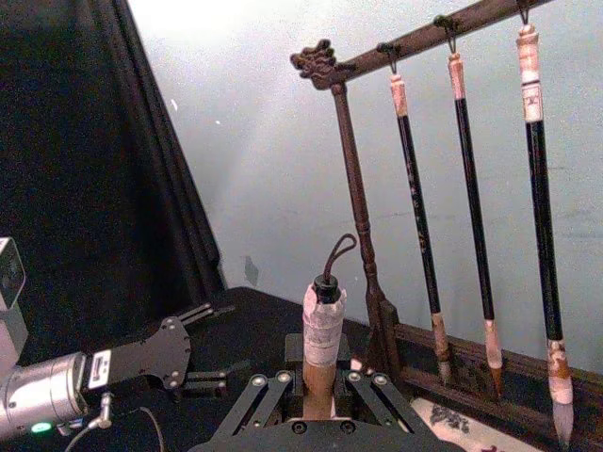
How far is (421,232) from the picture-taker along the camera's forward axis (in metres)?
0.279

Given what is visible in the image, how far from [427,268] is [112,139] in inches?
32.29

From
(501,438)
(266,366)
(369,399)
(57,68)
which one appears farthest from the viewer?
(57,68)

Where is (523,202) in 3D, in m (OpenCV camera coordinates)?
(0.210, -0.022, 0.345)

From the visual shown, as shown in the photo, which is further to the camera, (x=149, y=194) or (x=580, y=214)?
(x=149, y=194)

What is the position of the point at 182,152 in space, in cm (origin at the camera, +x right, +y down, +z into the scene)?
(-28.5, -18.2, 90.4)

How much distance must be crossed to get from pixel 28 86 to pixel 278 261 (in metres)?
0.644

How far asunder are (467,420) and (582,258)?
0.596ft

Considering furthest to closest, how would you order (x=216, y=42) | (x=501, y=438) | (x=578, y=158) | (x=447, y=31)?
(x=216, y=42)
(x=501, y=438)
(x=578, y=158)
(x=447, y=31)

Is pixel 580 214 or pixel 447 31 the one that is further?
pixel 580 214

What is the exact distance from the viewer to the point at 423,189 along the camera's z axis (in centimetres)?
42.4

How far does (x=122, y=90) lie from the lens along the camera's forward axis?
0.866 meters

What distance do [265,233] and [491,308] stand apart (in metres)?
0.521

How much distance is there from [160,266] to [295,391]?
86.4 centimetres

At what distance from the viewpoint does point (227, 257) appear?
0.911m

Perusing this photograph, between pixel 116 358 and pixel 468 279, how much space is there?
0.376 m

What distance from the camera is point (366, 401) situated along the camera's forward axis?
0.121 metres

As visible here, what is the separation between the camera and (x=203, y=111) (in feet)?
2.504

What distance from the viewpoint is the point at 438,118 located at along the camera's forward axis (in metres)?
0.381

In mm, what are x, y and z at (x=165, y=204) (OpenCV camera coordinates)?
(-326, -53, 901)

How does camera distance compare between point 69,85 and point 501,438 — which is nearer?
point 501,438

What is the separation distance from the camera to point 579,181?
0.305 meters

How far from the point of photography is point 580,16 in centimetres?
27.2
